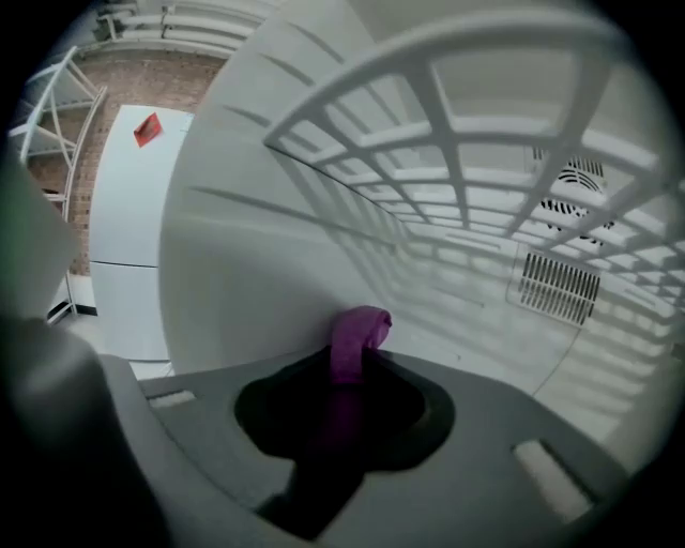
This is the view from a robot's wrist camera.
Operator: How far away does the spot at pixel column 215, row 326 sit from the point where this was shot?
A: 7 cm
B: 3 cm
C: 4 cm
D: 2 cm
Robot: A
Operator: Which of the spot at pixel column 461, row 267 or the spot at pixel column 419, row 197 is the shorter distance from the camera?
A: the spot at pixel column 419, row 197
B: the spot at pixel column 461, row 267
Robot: A
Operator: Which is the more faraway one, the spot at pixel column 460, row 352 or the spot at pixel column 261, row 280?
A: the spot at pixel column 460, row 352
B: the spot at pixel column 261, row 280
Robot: A
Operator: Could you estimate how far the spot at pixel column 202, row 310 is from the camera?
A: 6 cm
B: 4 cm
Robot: A
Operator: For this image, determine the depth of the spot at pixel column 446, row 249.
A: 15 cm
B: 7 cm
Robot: A
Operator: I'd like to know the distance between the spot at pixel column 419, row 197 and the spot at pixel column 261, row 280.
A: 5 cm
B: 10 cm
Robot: B
